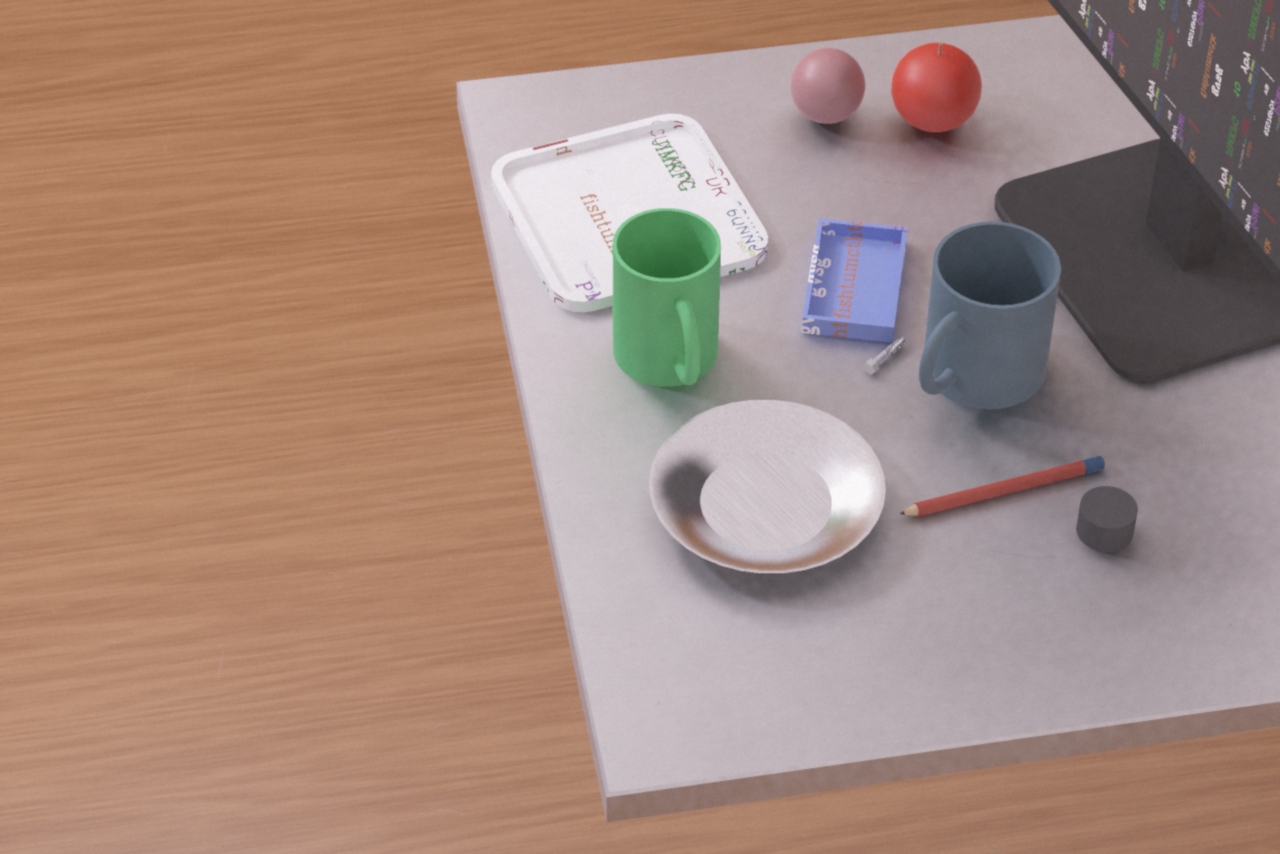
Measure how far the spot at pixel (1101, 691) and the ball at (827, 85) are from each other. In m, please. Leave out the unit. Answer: 0.56
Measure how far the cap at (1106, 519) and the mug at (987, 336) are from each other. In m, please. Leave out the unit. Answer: 0.15
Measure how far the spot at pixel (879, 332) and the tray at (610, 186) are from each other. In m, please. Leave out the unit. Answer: 0.25
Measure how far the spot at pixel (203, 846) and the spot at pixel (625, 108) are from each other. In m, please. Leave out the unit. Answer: 0.84
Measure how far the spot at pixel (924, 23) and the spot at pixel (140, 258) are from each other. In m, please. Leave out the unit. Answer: 0.97
